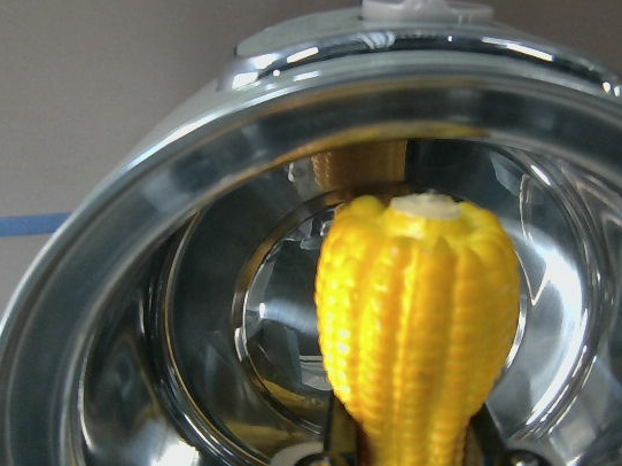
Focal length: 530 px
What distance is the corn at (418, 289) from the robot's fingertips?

Estimated at 6.2 centimeters.

